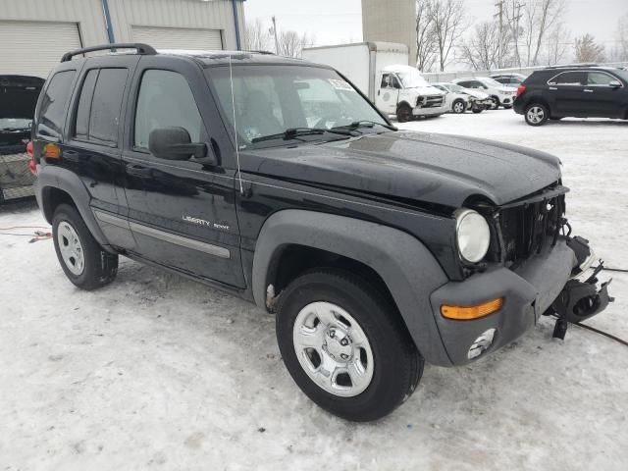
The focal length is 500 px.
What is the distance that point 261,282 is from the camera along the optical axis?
109 inches

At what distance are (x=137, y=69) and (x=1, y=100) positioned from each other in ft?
16.5

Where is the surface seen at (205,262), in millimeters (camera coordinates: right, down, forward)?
(-692, 172, 3168)

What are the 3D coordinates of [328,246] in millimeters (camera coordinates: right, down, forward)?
(68, 54, 2377)

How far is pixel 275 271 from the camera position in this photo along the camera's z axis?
8.99ft

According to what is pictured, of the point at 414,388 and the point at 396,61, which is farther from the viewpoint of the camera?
the point at 396,61

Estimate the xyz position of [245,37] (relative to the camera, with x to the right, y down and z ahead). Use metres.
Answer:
(-2.40, -6.97, 17.50)

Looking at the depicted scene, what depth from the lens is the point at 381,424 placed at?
260cm

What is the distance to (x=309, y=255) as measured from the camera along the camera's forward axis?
110 inches

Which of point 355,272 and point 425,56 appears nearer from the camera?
point 355,272

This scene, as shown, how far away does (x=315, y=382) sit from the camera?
8.77 ft

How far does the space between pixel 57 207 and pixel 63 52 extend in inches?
465

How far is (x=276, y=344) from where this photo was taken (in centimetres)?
337

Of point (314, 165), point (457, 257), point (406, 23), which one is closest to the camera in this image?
point (457, 257)

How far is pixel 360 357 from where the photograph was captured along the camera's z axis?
252 centimetres

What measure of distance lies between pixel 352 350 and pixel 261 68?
199 centimetres

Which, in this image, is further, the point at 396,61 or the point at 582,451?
the point at 396,61

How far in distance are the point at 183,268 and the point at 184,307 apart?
704mm

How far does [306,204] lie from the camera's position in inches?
99.0

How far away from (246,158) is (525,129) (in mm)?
13619

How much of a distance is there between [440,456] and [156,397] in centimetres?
158

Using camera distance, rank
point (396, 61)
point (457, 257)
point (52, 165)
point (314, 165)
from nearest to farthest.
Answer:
1. point (457, 257)
2. point (314, 165)
3. point (52, 165)
4. point (396, 61)

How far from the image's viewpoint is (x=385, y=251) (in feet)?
7.16
